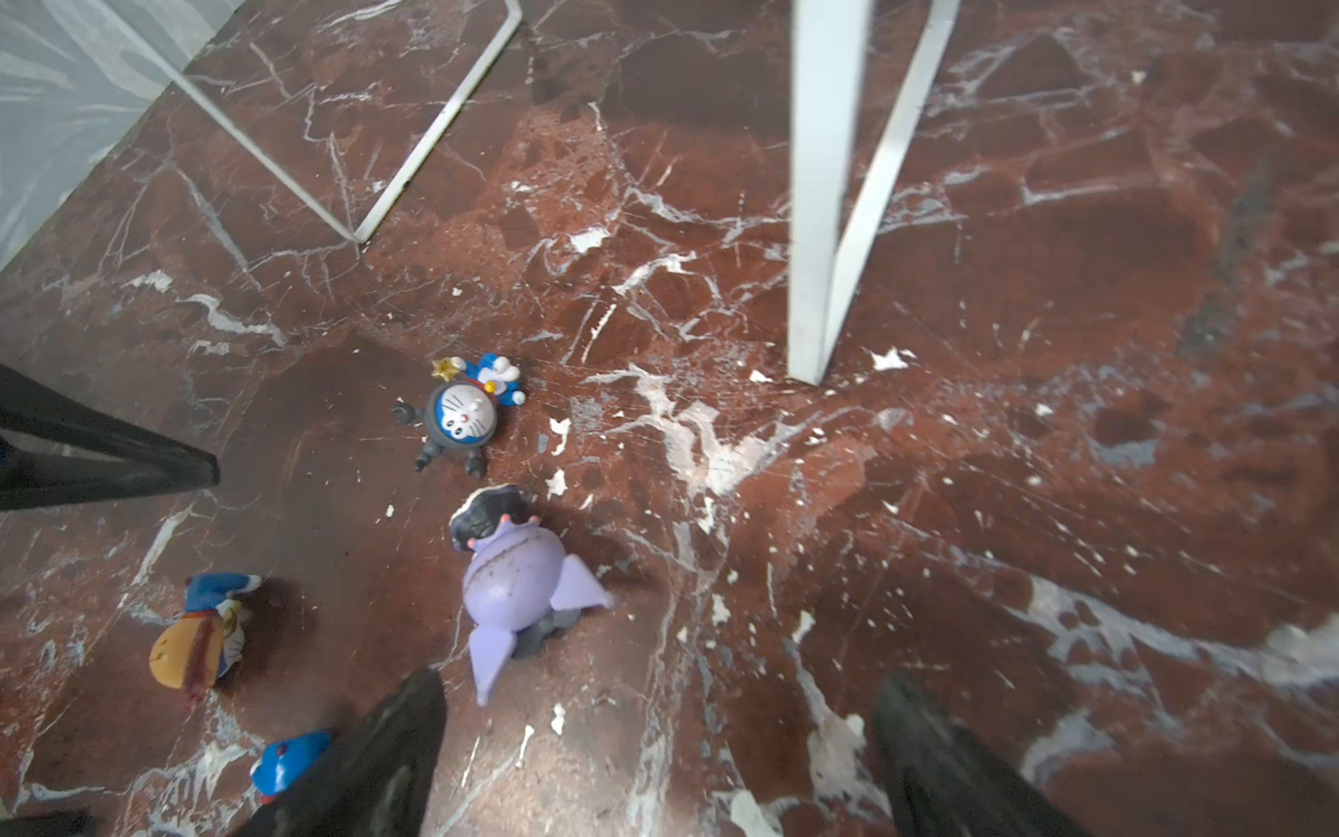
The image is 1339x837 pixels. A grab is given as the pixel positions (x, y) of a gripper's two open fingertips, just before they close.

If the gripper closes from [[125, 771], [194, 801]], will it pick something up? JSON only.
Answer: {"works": false, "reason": "misses"}

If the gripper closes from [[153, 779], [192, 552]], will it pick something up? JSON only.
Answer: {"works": false, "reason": "misses"}

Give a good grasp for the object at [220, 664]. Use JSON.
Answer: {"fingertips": [[216, 757], [241, 531]]}

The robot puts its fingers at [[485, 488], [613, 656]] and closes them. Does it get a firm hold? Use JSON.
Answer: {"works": true}

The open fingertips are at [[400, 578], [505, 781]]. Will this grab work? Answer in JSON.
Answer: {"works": false, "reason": "misses"}

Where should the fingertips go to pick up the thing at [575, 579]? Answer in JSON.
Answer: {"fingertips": [[485, 733], [557, 470]]}

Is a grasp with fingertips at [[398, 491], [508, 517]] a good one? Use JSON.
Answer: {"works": false, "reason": "misses"}

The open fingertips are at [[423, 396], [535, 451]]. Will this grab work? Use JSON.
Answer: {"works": true}

